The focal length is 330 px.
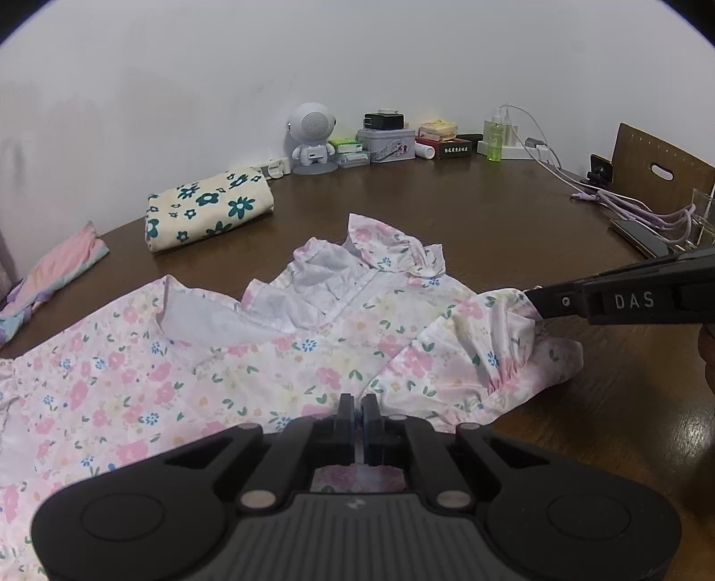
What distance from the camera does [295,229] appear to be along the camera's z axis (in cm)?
36.4

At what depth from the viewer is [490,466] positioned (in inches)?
2.71

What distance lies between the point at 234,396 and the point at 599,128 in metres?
1.663

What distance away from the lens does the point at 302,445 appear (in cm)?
8.5

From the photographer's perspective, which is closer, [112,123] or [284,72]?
[112,123]

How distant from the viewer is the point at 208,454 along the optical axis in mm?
79

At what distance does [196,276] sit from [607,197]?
667 mm

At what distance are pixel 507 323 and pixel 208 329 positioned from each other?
0.657ft

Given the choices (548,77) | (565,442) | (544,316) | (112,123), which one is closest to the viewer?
(565,442)

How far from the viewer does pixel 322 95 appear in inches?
20.90

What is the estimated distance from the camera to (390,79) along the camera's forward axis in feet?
1.851

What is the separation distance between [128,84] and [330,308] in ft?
1.788

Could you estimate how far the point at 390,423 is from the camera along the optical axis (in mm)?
109

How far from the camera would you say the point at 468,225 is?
0.361 meters

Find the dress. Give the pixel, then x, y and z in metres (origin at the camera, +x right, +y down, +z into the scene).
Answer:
[277,358], at (-0.051, 0.022, 0.205)

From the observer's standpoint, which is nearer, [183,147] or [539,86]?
[183,147]

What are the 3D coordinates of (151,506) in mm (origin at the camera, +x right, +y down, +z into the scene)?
(-41, 37, 49)

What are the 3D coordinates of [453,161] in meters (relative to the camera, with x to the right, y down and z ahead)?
(0.197, -0.334, 0.605)
